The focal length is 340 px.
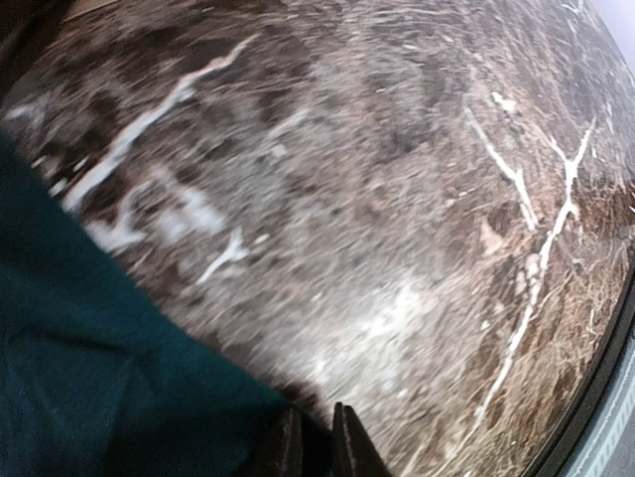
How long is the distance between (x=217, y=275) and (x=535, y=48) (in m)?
0.253

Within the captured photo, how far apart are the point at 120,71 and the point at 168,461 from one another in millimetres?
123

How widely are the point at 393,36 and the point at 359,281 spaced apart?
0.355 ft

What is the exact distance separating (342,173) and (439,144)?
0.048 meters

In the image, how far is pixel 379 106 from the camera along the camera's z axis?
121 mm

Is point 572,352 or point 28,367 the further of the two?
point 572,352

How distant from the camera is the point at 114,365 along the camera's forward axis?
3.14 inches

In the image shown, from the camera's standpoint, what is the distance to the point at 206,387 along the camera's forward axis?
3.48 inches

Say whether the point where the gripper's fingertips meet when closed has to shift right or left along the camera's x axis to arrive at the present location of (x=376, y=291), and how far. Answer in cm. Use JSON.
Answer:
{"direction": "right", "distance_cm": 2.0}

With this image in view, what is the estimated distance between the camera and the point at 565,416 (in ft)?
0.479

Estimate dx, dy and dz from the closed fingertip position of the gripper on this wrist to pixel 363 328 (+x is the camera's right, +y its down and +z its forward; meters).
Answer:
(0.016, -0.023, 0.018)

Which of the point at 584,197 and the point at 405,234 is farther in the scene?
the point at 584,197

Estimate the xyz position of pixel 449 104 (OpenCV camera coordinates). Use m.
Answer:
(0.063, -0.060, 0.135)

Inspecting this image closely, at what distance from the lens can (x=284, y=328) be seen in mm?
99

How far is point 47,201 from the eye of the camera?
7.8cm

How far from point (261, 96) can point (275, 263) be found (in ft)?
0.180

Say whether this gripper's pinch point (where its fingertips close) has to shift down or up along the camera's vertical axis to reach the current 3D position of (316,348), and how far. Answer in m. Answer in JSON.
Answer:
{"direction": "up", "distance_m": 0.018}

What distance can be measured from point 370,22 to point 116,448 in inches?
7.21

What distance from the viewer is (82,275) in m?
0.080

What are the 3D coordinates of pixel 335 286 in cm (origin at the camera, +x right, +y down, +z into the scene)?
(0.8, 1.5, 10.7)

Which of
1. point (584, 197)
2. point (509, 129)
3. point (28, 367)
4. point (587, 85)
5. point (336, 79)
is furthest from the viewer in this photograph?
point (587, 85)

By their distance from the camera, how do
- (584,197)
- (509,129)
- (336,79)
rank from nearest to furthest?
(336,79) → (509,129) → (584,197)

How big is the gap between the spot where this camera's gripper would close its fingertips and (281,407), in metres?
0.012

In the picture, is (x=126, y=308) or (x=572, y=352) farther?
(x=572, y=352)

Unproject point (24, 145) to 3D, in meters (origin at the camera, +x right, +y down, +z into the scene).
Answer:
(-0.089, -0.029, 0.078)

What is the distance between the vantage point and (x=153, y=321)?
0.282 ft

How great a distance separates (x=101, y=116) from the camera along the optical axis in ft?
0.287
